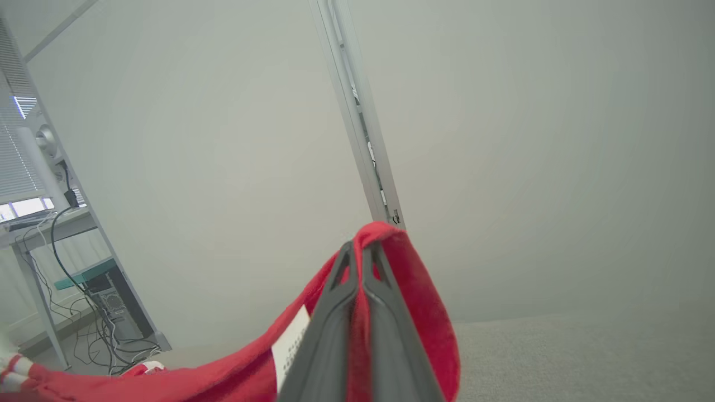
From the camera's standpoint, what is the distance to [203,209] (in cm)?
72.5

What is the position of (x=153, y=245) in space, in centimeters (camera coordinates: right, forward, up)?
(-59.1, 79.4, -13.4)

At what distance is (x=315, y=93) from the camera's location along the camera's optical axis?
59.2 centimetres

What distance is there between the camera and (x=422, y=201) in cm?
60.4

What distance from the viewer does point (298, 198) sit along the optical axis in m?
0.67

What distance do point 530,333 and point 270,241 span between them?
0.58m

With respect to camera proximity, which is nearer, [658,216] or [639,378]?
[639,378]

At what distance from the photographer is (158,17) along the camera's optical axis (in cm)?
59.5

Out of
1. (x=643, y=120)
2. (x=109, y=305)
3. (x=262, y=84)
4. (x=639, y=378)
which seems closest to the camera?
(x=639, y=378)

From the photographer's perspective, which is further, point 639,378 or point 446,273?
point 446,273

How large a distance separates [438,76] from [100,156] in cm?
90.1

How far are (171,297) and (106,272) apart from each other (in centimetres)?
52.7

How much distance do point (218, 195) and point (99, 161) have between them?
0.38 metres

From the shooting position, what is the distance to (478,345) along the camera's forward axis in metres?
0.36

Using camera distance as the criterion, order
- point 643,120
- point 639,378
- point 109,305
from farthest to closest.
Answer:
1. point 109,305
2. point 643,120
3. point 639,378

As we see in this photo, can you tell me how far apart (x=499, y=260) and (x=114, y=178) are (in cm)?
101.5

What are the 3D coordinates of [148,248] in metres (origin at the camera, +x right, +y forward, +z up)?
(-0.611, 0.802, -0.144)

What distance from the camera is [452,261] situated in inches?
24.21

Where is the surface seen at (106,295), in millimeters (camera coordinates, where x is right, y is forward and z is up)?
(-1031, 1107, -397)

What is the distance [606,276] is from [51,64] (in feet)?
4.66

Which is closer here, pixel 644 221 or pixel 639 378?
pixel 639 378

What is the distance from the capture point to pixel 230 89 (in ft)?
2.00

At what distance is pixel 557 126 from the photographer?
1.606 feet
